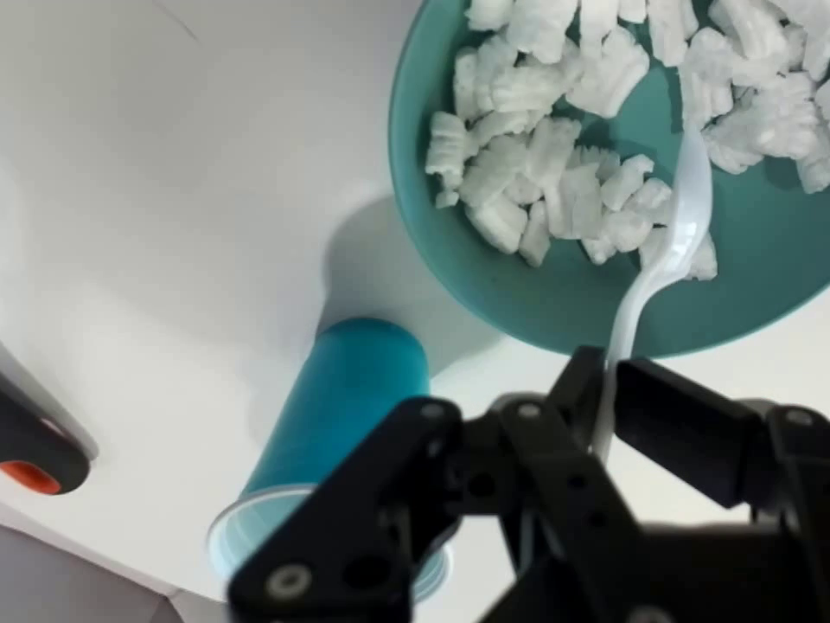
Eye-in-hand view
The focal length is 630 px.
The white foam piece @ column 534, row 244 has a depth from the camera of 264 mm.
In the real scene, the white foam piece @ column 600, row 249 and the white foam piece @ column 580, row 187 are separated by 31 mm, point to point.
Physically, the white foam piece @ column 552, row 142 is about 27 mm in length.
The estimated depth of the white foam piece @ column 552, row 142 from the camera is 247 mm.
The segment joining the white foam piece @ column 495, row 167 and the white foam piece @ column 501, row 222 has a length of 24 mm.
